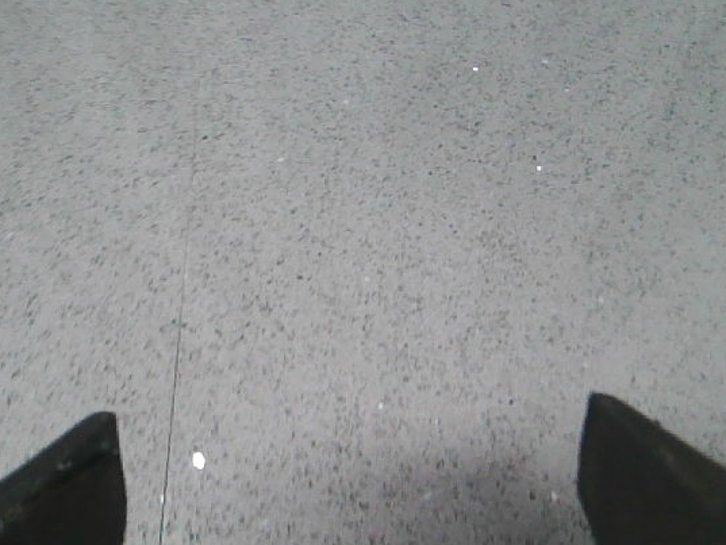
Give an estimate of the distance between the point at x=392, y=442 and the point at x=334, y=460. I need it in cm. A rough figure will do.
3 cm.

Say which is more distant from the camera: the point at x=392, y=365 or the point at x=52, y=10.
The point at x=52, y=10.

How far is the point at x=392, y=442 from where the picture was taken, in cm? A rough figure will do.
29 cm.

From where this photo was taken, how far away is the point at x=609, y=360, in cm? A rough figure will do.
32 cm.

